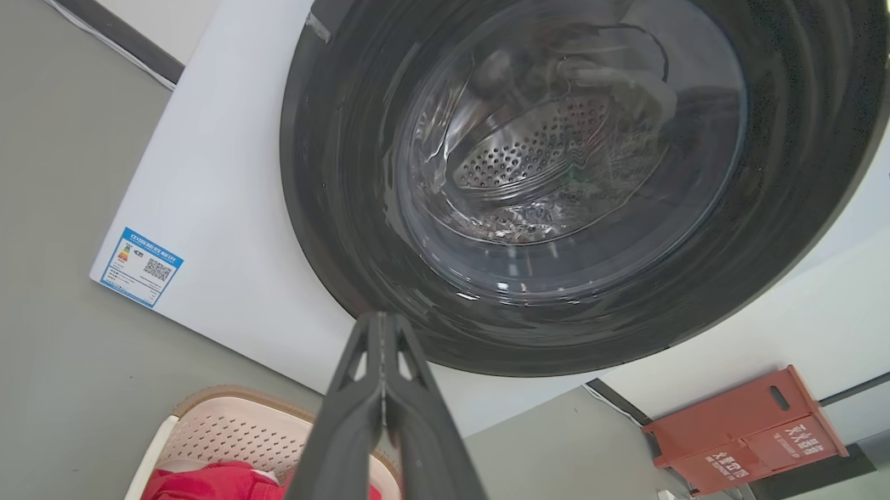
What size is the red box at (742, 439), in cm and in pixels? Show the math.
True span ~ 42.8 cm
Edge pixels: (671, 467), (820, 409)
Span in pixels = sqrt((820 - 671)**2 + (467 - 409)**2) = 160 px
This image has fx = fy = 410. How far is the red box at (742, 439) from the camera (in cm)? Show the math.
Distance from the camera = focal length * true span / span in pixels = 410 * 42.8 / 160 = 109.7 cm
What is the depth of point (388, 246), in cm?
41.4
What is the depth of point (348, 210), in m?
0.384
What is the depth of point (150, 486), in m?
0.365
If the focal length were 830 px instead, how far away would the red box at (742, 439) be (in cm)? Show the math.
Distance from the camera = focal length * true span / span in pixels = 830 * 42.8 / 160 = 222.0 cm
